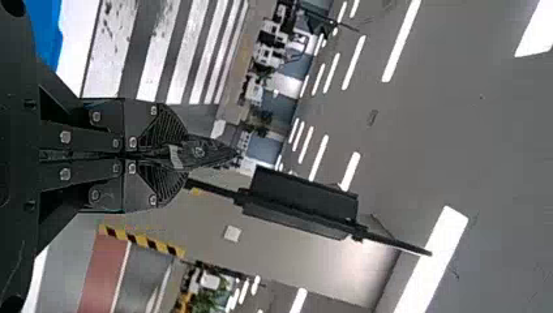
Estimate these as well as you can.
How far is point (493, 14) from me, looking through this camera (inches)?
The depth is 94.2 inches.

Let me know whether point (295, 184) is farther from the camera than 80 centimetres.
Yes

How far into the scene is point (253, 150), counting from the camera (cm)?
Somewhere near 1274.8 centimetres.

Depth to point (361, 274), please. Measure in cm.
Point (361, 274) sits about 259.2 centimetres away.

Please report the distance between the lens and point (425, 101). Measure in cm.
Close to 301.2 centimetres.

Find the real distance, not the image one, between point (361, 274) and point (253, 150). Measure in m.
Approximately 10.403 metres.

